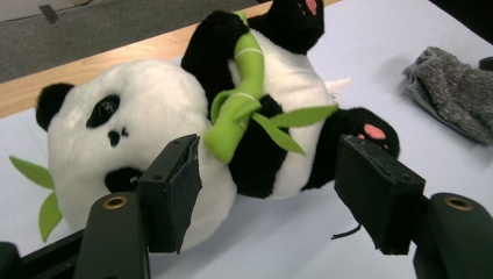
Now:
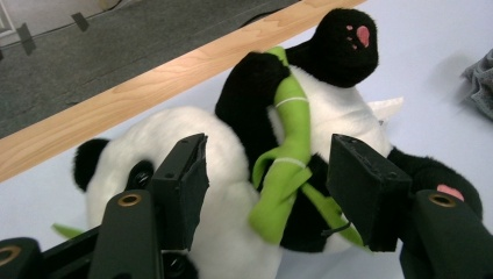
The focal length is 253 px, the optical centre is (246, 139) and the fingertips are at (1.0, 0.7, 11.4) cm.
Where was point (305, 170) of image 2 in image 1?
[257, 100]
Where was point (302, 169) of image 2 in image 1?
[252, 100]
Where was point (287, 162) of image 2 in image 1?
[241, 95]
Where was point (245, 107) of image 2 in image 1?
[210, 57]
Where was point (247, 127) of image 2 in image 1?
[208, 74]
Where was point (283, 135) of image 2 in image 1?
[240, 80]
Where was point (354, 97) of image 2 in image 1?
[305, 63]
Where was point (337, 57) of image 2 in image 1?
[289, 19]
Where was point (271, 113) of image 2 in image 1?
[231, 65]
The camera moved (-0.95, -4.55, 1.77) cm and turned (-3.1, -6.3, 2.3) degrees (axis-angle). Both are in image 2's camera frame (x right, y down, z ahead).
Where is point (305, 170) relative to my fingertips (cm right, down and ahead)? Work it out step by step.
Match in image 1: (257, 100)
Lens distortion: small
Without the rotation = (257, 100) rotated by (3.1, 6.3, -2.3) degrees = (283, 84)
Disparity in y = 84 - 170 = -86 px
Pixels from centre = 84 - 139 = -55 px
Depth = (focal length * move down - pixels from centre * move ahead) / disparity = (253 * (-4.55) - (-55) * 1.77) / (-86) = (-1151.15 - (-97.35)) / (-86) = -1053.8 / (-86) = 12.3 cm
Right of the camera = (x - centre x) * depth / focal length = (305 - 246) * 12.3 / 253 = 2.9 cm
Down from the camera = (y - centre y) * depth / focal length = (170 - 139) * 12.3 / 253 = 1.5 cm
From the fingertips = (right, down, depth) - fingertips = (2.9, 1.5, 12.3) - (1.0, 0.7, 11.4) = (1.9, 0.8, 0.9) cm
Would the fingertips close on that exact spot? maybe
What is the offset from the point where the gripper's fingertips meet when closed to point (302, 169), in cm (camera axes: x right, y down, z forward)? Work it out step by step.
Match in image 1: (252, 100)
Lens distortion: small
Without the rotation = (252, 100) rotated by (3.1, 6.3, -2.3) degrees = (278, 85)
Disparity in y = 85 - 169 = -84 px
Pixels from centre = 85 - 139 = -54 px
Depth = (focal length * move down - pixels from centre * move ahead) / disparity = (253 * (-4.55) - (-54) * 1.77) / (-84) = (-1151.15 - (-95.58)) / (-84) = -1055.57 / (-84) = 12.6 cm
Right of the camera = (x - centre x) * depth / focal length = (302 - 246) * 12.6 / 253 = 2.8 cm
Down from the camera = (y - centre y) * depth / focal length = (169 - 139) * 12.6 / 253 = 1.5 cm
From the fingertips = (right, down, depth) - fingertips = (2.8, 1.5, 12.6) - (1.0, 0.7, 11.4) = (1.8, 0.8, 1.2) cm
Would the fingertips close on that exact spot? maybe
